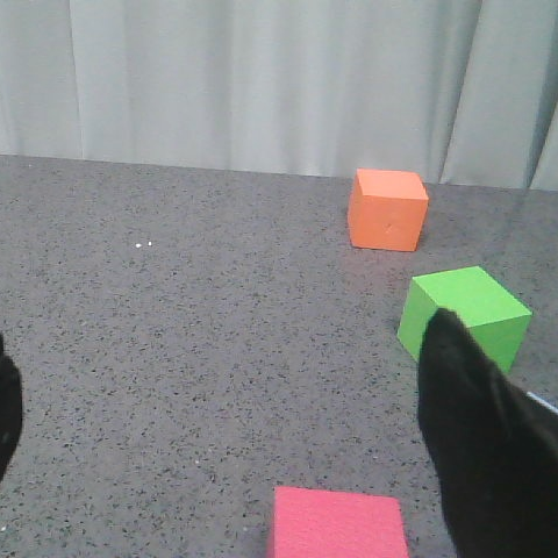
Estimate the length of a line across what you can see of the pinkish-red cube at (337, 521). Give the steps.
True size ≈ 6.1 cm
Edge pixels: (272, 521), (402, 521)
Size in pixels = 402 - 272 = 130 px
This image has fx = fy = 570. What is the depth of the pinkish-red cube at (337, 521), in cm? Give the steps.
Depth = focal length * true size / size in pixels = 570 * 6.1 / 130 = 26.7 cm
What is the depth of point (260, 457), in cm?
36.6
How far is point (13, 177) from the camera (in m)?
0.669
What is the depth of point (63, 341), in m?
0.447
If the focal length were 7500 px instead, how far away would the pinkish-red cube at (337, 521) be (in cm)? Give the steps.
Depth = focal length * true size / size in pixels = 7500 * 6.1 / 130 = 351.9 cm
